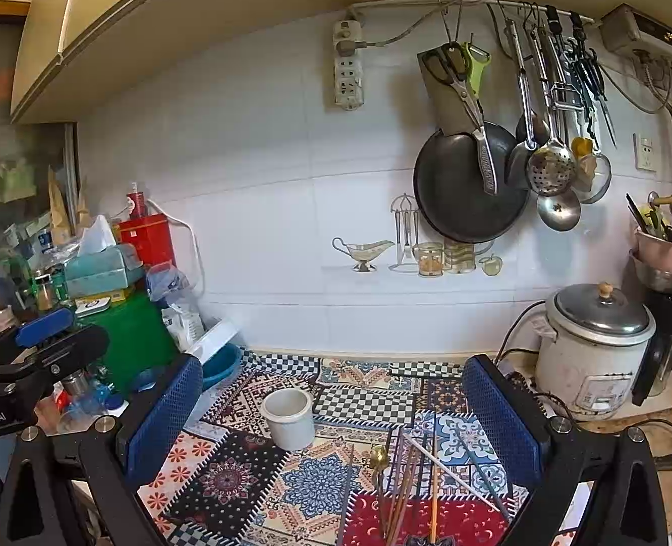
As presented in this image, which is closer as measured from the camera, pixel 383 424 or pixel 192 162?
pixel 383 424

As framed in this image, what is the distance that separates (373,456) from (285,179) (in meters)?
0.581

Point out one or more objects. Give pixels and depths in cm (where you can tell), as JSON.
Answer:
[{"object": "patterned cloth", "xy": [238, 482], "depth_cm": 43.0}, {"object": "rice cooker", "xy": [596, 346]}, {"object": "small white cup", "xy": [287, 418], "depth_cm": 47.8}, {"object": "pan", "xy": [470, 190], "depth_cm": 50.7}, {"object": "gold spoon", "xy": [378, 455], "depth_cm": 46.7}]

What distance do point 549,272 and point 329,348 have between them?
56.1cm

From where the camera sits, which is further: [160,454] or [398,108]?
[398,108]

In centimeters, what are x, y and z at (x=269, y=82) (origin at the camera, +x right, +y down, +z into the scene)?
(-14.6, -42.6, 59.1)

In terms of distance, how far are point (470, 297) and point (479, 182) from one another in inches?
10.33

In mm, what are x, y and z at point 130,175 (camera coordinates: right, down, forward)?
(-611, -291, 750)

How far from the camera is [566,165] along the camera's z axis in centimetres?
42.8

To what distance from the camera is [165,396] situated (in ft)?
0.267

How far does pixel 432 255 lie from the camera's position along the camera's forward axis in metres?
0.637

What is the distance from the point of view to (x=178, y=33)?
463mm

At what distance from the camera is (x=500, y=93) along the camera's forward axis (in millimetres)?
486

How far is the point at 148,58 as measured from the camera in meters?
0.531

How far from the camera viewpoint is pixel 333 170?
2.060 feet

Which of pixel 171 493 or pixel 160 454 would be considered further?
pixel 171 493

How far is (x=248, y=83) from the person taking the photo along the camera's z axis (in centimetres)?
60.0

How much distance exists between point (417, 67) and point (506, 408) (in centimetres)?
64.3
